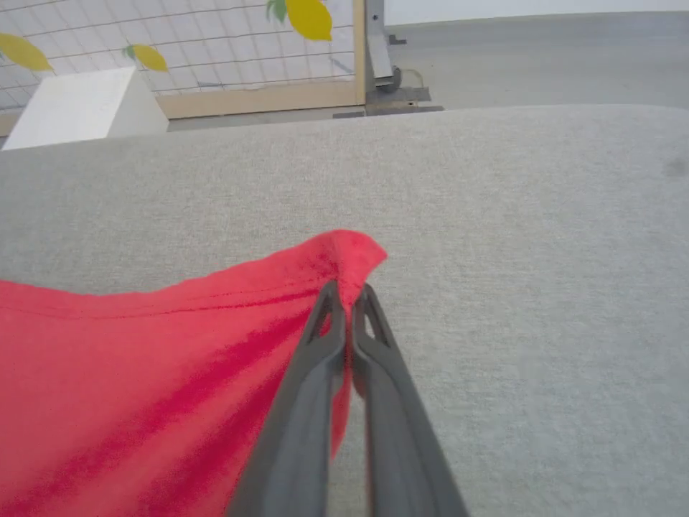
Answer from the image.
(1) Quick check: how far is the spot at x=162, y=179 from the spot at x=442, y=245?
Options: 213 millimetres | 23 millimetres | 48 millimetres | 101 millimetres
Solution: 213 millimetres
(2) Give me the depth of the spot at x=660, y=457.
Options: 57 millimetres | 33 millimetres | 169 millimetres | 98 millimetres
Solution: 169 millimetres
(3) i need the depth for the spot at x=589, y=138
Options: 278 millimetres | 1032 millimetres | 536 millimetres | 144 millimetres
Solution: 278 millimetres
